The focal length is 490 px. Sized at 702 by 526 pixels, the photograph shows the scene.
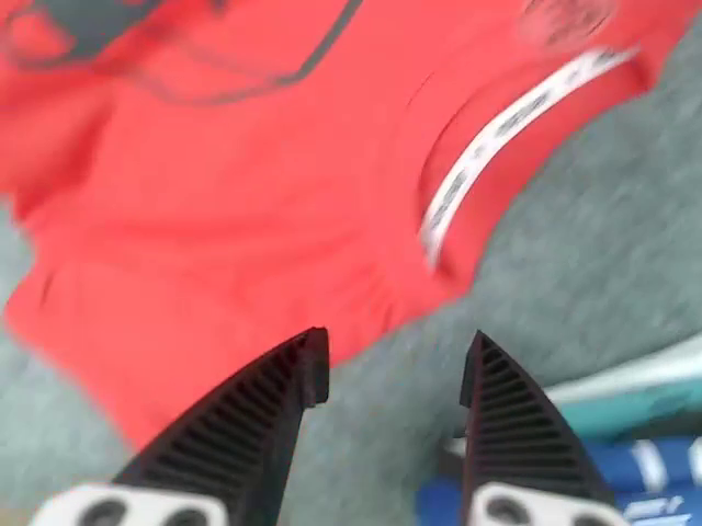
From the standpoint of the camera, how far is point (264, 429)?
9.6 centimetres

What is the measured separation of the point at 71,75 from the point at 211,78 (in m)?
0.05

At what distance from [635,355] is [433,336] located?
95 mm

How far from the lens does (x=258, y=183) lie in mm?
195

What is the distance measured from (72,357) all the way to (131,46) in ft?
0.45

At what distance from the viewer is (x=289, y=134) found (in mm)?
189

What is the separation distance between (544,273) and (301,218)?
0.11 m

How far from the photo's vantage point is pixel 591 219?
207 millimetres

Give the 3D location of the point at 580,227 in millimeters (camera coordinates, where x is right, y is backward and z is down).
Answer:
(92, -208, -15)

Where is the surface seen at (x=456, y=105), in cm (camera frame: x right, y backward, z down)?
(3.6, -18.8, -6.0)

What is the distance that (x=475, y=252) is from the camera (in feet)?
0.69

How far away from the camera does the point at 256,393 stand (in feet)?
0.34

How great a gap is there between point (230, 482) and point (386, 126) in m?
0.14

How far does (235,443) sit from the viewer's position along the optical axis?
9.1 cm

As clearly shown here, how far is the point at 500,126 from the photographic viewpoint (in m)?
0.19

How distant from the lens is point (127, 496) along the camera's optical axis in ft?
0.24

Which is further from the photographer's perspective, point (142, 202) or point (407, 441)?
point (407, 441)

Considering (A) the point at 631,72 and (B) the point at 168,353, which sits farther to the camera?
(B) the point at 168,353

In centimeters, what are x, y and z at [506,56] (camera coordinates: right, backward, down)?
(5.3, -18.2, -7.6)

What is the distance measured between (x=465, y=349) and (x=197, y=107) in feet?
0.50

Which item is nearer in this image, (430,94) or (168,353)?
(430,94)
